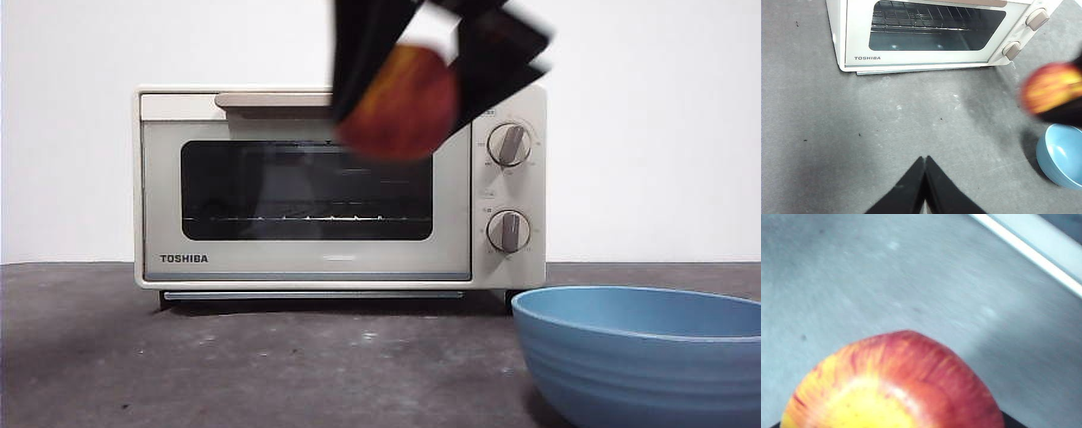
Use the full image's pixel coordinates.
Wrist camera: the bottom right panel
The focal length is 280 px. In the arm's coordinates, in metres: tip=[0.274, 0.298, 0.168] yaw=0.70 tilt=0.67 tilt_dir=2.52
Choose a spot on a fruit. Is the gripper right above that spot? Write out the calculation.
Fruit: at (895, 415)
Where the gripper would land: (899, 408)
Offset right in the picture ~ 0.007 m
Offset up in the picture ~ -0.004 m
Picture right, in the arm's axes = (cos(yaw), sin(yaw)) = (cos(0.70), sin(0.70)) = (0.765, 0.644)
Picture up, in the arm's axes = (-sin(yaw), cos(yaw)) = (-0.644, 0.765)
Move = offset right * picture right + offset up * picture up = 0.007 * (0.765, 0.644) + (-0.004) * (-0.644, 0.765) = (0.008, 0.001) m
Goal = tip + move = (0.274, 0.298) + (0.008, 0.001) = (0.282, 0.299) m
Distance to move = sqrt(0.008**2 + 0.001**2) = 0.008 m
Lined up (within 0.02 m)? 0.008 < 0.02, so yes
